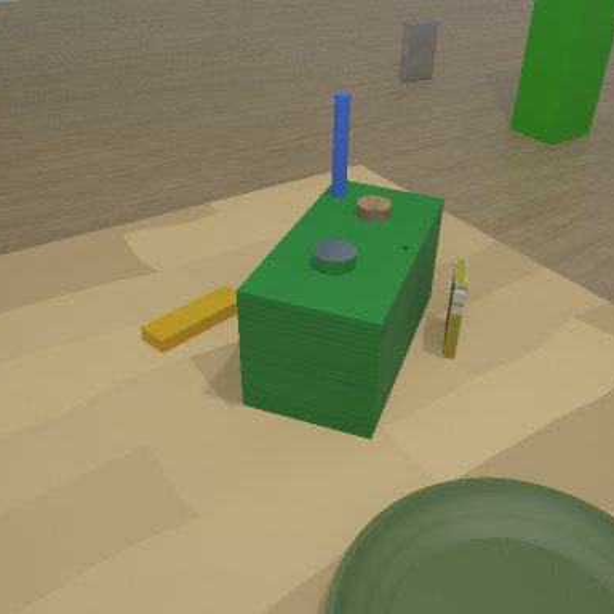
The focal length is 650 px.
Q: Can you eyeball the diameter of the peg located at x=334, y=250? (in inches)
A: 0.9 inches
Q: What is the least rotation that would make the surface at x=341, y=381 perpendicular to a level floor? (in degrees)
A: 0°
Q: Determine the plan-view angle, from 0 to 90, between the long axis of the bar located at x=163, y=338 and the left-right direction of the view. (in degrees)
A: 46°
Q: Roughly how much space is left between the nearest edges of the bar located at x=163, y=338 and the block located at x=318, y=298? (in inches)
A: 1.6 inches
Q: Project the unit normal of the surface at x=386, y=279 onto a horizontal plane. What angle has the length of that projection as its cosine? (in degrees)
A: 90°
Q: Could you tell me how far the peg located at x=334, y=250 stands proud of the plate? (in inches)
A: 0.3 inches
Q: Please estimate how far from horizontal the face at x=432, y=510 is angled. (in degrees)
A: 31°
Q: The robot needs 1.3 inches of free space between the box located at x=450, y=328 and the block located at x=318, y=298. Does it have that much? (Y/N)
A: N
